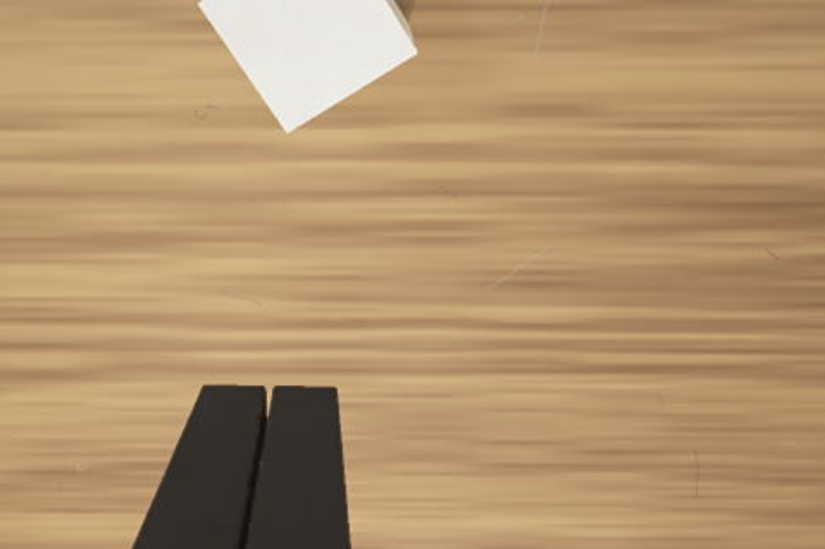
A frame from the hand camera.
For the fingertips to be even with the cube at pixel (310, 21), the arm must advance 8.8 centimeters.
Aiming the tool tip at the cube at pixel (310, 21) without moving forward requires 0.1 centimeters right and 4.2 centimeters up.
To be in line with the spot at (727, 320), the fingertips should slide 11.7 centimeters right.
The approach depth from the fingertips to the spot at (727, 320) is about 12.4 centimeters.
